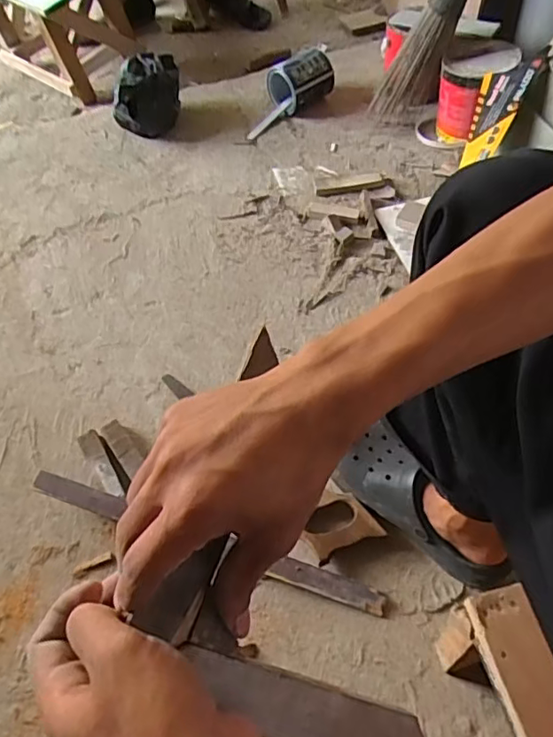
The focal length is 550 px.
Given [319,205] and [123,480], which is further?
[319,205]

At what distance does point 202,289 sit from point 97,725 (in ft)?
2.805

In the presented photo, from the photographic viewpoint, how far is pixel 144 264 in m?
1.080

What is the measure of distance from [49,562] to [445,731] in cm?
53.9

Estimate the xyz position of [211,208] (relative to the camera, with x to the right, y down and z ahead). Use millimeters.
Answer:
(-135, -333, 1154)

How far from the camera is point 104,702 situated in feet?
0.769

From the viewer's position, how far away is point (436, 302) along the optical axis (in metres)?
0.277

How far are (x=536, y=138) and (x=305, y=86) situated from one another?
0.525m

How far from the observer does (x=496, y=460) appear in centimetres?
43.7

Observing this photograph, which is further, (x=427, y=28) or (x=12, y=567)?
(x=427, y=28)

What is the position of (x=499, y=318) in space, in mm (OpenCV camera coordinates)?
(113, -25, 280)

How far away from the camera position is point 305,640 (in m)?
0.679

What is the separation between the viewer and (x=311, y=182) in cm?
116.6

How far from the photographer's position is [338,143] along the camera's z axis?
1.256m

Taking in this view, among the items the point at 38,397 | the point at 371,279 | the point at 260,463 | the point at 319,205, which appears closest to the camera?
the point at 260,463

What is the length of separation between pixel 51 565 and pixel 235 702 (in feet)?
1.879

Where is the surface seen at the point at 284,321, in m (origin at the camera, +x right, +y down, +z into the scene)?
(0.013, -0.081, 0.951)

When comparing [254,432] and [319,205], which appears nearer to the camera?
[254,432]

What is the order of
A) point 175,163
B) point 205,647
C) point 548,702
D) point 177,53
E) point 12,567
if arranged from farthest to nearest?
point 177,53 > point 175,163 > point 12,567 > point 548,702 > point 205,647

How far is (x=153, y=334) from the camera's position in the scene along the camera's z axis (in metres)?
0.982

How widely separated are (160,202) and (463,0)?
2.413 feet

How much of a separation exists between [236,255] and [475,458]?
2.361 feet

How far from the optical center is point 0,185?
4.149 feet
